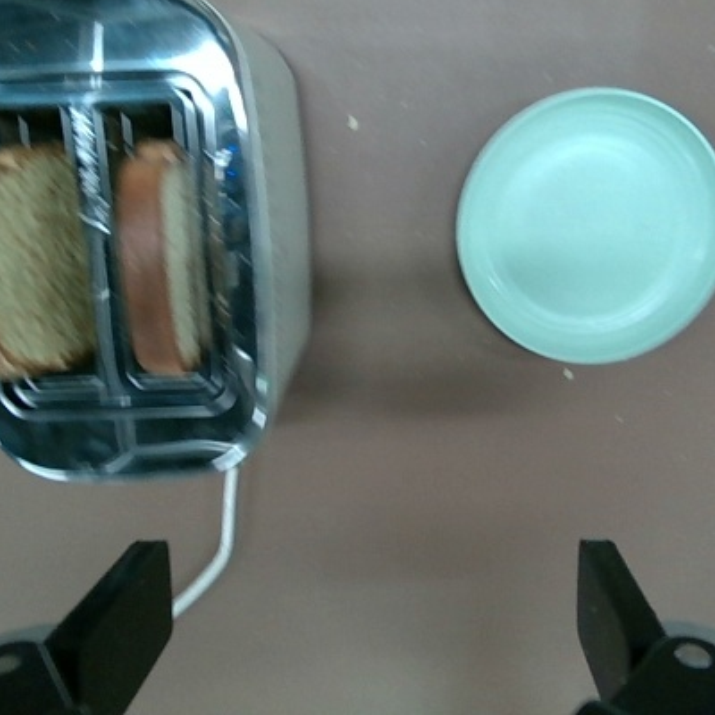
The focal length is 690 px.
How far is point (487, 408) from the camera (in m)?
0.553
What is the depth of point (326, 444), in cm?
55.6
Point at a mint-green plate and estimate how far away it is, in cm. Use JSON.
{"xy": [596, 206], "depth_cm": 51.3}
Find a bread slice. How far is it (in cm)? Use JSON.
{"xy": [8, 240], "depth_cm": 30.6}
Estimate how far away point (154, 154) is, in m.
0.311
